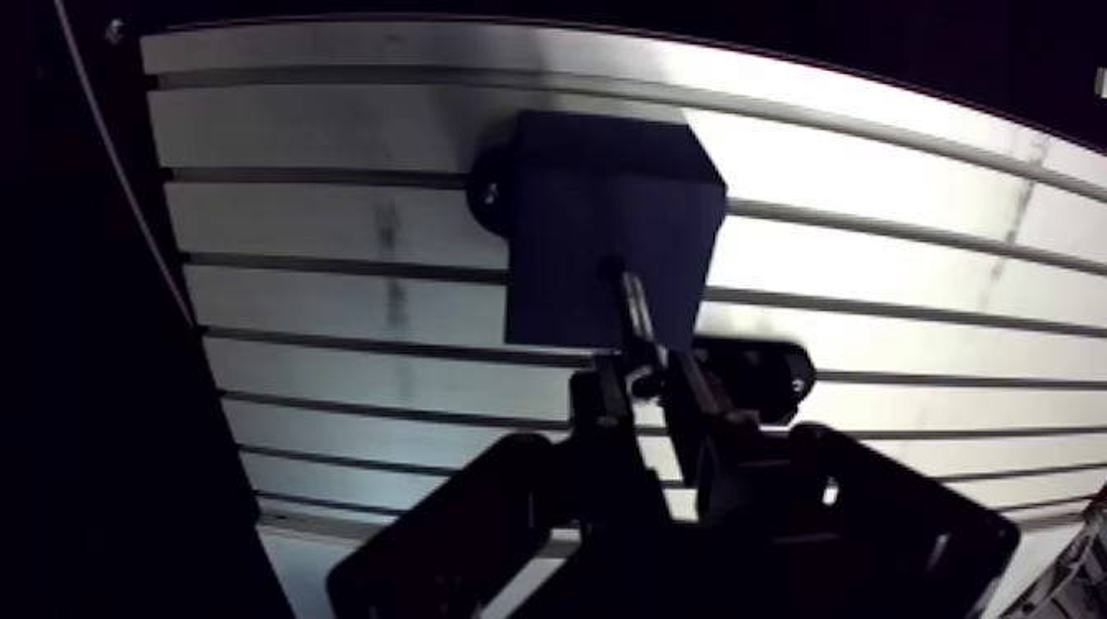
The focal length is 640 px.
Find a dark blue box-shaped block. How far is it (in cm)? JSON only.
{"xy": [610, 214], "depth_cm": 21.5}
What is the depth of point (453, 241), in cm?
30.2
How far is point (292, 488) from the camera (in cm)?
41.8
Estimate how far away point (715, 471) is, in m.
0.128
